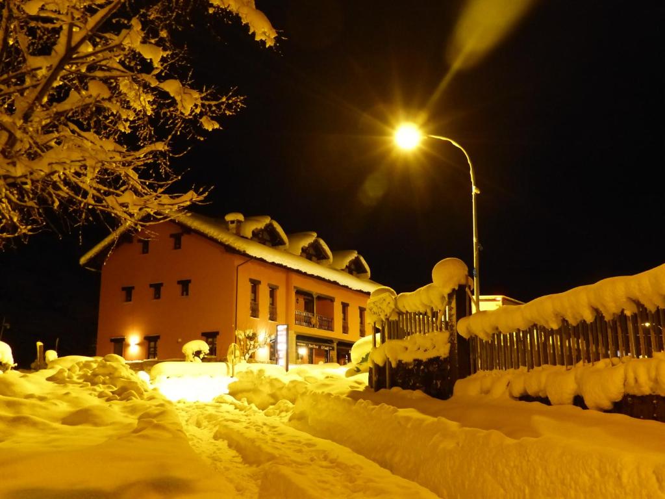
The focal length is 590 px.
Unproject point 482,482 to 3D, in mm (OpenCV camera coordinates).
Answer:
(1536, 2389, 6039)

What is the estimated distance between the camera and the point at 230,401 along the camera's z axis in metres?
16.3

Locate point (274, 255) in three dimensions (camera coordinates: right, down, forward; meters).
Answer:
(-3.40, 0.36, 34.44)

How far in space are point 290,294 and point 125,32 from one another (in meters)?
29.0

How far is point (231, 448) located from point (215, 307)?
22.7 meters

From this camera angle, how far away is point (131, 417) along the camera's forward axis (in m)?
11.3

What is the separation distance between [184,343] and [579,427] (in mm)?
28338

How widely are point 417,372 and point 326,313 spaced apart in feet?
101

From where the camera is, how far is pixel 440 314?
11.2m

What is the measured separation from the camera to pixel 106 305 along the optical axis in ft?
117

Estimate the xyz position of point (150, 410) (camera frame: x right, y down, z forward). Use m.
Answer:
(-3.50, 3.10, 11.32)

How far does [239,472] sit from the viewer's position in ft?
25.5

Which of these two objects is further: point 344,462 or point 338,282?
point 338,282

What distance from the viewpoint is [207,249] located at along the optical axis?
3303 cm

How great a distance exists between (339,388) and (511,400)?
5796 mm

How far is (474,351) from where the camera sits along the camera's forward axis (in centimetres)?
1017

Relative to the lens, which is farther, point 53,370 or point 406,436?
point 53,370

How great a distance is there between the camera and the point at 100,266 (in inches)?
1507

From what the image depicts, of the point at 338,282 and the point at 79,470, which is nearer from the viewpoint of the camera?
the point at 79,470

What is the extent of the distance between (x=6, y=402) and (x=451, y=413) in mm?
7510

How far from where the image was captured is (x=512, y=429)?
6.85 meters

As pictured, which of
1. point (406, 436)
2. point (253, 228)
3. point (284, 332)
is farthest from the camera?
point (253, 228)

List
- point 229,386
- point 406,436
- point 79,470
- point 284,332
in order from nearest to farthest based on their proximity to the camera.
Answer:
point 79,470 < point 406,436 < point 229,386 < point 284,332
